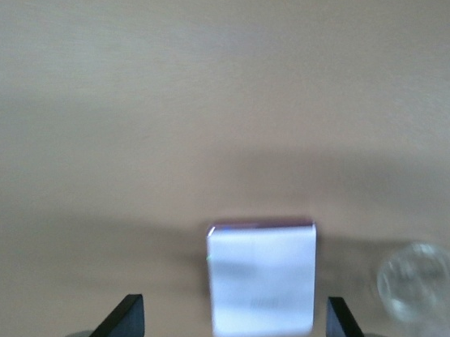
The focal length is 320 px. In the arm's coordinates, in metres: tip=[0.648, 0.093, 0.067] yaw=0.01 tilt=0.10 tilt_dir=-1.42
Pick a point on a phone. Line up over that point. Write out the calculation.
Phone: pixel (262, 280)
Where the gripper would land: (241, 258)
Gap right in the picture ~ 0.015 m
Gap up in the picture ~ -0.018 m
Picture right, in the arm's axes = (cos(yaw), sin(yaw)) = (cos(0.01), sin(0.01)) = (1.000, 0.010)
Picture up, in the arm's axes = (-sin(yaw), cos(yaw)) = (-0.010, 1.000)
Move = gap right * picture right + gap up * picture up = 0.015 * (1.000, 0.010) + (-0.018) * (-0.010, 1.000) = (0.015, -0.018) m
Goal = tip + move = (0.648, 0.093) + (0.015, -0.018) = (0.663, 0.075) m
Length of the move = sqrt(0.015**2 + (-0.018)**2) = 0.023 m
Already lined up (within 0.02 m)? 0.023 >= 0.02, so no
